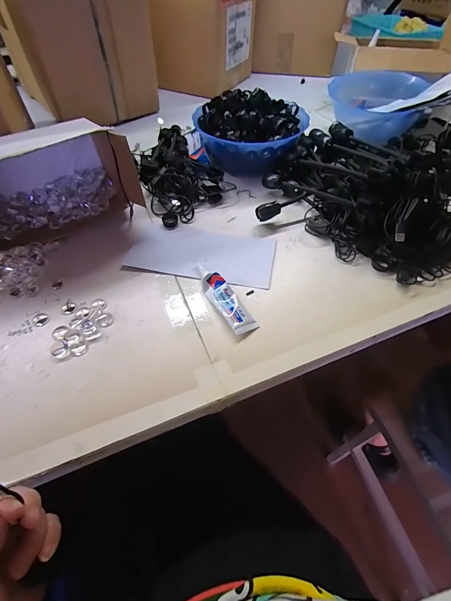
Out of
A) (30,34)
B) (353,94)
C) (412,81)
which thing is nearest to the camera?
(30,34)

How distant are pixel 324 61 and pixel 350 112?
485 mm

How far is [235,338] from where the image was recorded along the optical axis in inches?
15.71

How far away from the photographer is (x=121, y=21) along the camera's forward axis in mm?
682

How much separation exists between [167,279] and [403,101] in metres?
0.748

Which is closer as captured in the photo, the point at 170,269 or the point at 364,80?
the point at 170,269

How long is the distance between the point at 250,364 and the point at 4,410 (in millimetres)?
291

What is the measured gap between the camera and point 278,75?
41.66 inches

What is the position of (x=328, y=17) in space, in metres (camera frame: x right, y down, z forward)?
(0.330, -0.906, 0.954)

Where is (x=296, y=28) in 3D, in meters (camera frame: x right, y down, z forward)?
(0.234, -0.898, 0.985)

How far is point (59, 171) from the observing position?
60.9 cm

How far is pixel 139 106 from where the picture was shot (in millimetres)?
819

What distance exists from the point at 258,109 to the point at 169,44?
364 millimetres

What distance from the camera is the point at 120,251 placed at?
1.669ft

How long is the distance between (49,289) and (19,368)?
127 mm

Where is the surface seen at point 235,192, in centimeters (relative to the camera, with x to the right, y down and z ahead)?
(2.0, -21.9, 60.5)

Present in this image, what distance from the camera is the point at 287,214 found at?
22.29 inches

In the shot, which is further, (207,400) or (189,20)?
(189,20)

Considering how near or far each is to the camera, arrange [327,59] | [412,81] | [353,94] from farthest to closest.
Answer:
1. [327,59]
2. [353,94]
3. [412,81]

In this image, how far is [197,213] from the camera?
0.561 meters

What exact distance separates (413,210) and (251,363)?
0.344m

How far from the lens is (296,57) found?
3.421ft

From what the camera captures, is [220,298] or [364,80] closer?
[220,298]
